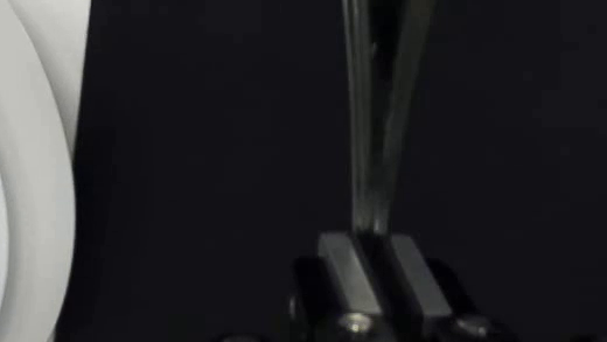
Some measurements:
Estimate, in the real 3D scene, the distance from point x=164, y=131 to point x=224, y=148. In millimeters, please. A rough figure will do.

22 millimeters.

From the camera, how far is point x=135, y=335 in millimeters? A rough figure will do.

317 millimeters.

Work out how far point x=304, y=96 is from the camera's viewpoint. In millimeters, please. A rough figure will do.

285 millimeters.

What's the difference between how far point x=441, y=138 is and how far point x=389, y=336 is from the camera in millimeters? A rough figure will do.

156 millimeters.

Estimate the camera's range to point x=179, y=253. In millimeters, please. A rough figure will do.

306 millimeters.

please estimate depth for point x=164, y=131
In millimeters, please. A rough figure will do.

294 millimeters.

